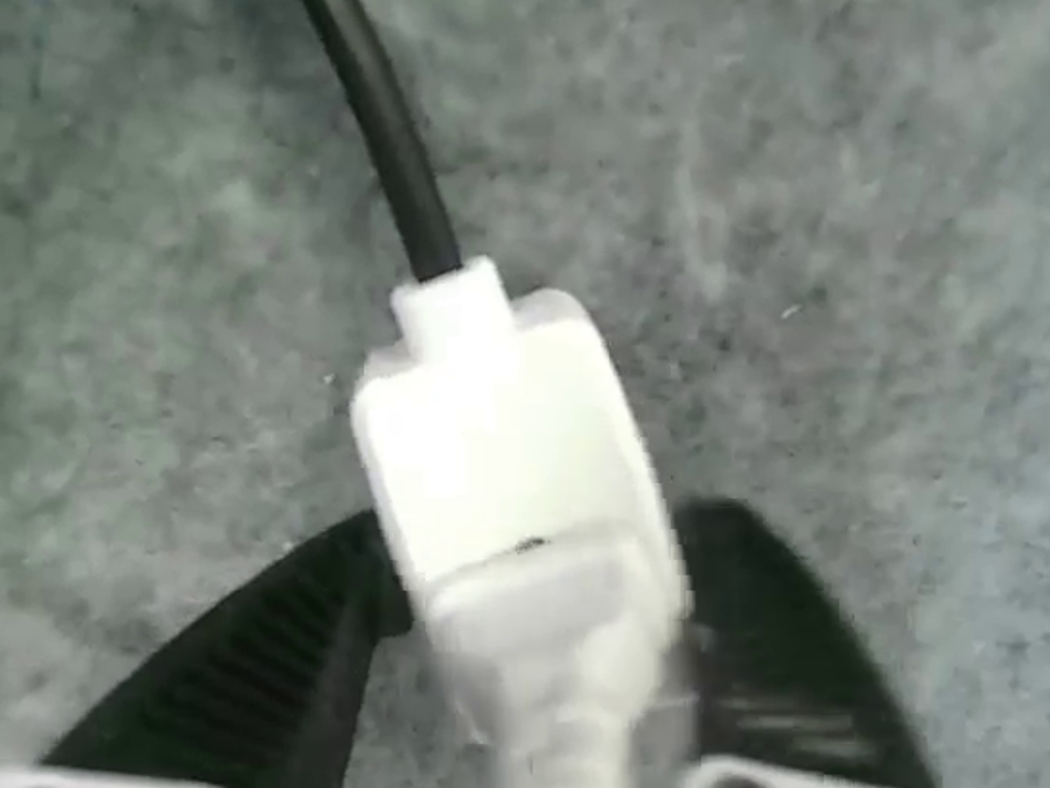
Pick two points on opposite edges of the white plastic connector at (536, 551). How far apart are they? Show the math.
Real span ≈ 3.0 cm
Edges: (410, 597), (661, 506)
Apparent span = √((661 − 410)² + (597 − 506)²) = 267 px
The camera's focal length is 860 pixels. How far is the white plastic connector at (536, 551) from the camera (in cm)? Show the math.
Distance from the camera = focal length × real span ÷ apparent span = 860 × 3.0 ÷ 267 = 9.7 cm
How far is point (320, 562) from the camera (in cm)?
10.6
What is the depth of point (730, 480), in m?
0.11
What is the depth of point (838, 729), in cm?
8.3
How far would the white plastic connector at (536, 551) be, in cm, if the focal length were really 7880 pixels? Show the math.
Distance from the camera = focal length × real span ÷ apparent span = 7880 × 3.0 ÷ 267 = 88.5 cm
